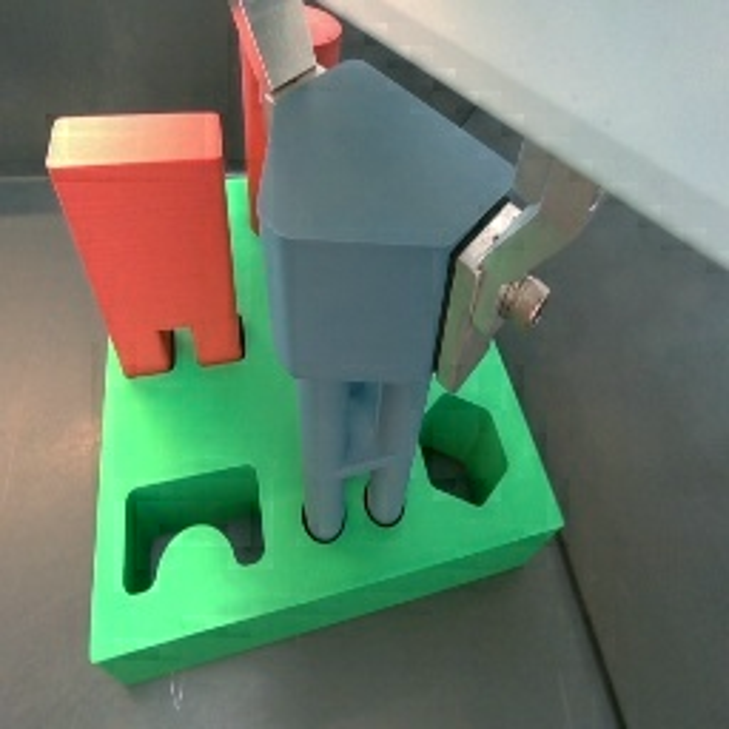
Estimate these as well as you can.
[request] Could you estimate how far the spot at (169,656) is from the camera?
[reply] approximately 20 cm
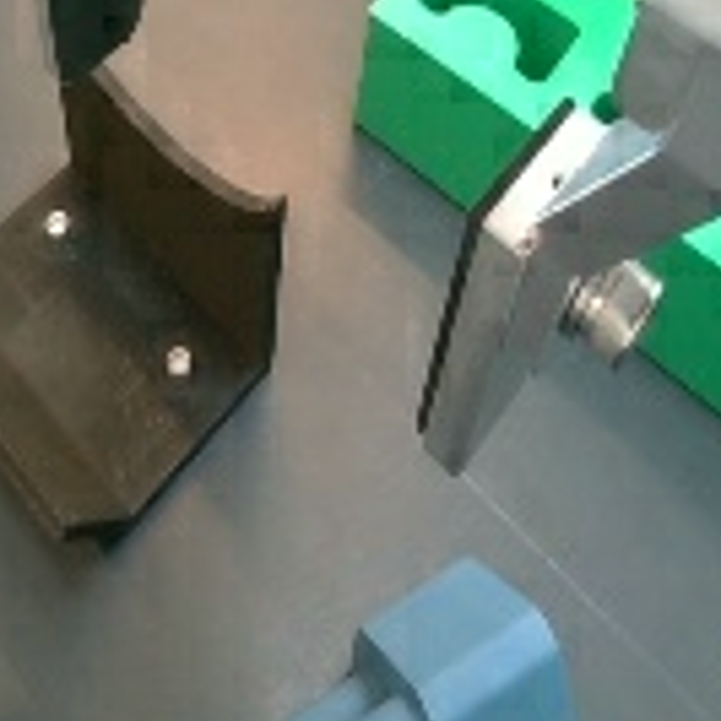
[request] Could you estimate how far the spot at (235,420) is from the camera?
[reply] approximately 33 cm
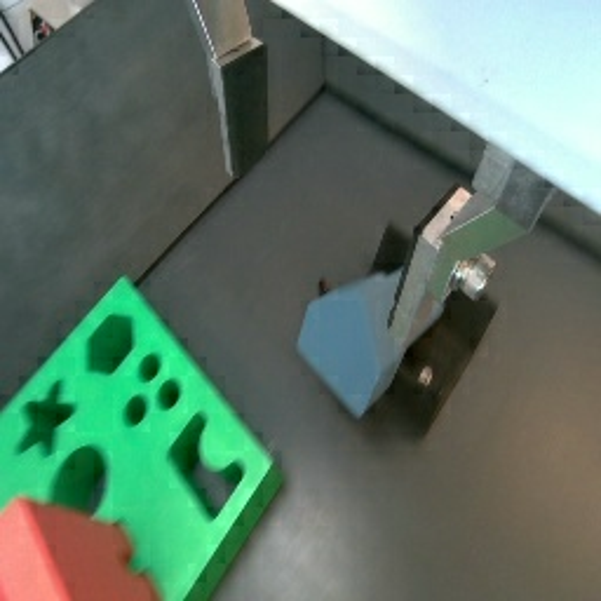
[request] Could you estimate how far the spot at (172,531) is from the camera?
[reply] approximately 28 cm
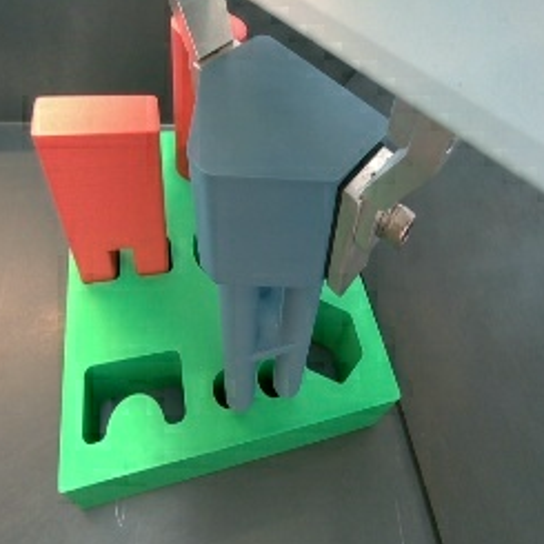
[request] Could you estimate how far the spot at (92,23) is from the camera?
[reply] approximately 34 cm
